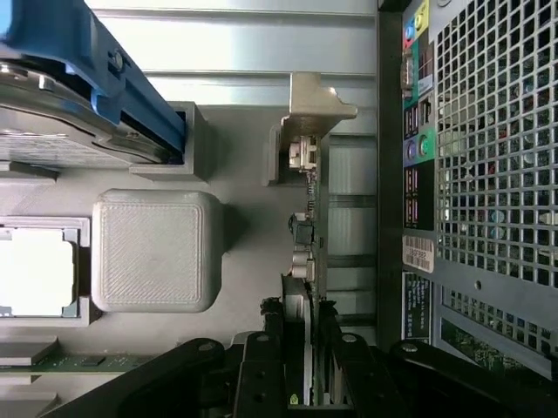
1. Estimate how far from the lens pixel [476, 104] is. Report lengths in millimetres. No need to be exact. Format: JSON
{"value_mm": 136}
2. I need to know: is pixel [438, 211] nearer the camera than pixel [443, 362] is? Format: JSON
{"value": false}
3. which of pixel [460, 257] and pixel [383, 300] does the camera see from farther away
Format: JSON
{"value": "pixel [383, 300]"}
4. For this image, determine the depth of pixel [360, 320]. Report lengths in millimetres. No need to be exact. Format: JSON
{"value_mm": 222}
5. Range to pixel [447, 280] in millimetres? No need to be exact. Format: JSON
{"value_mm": 158}
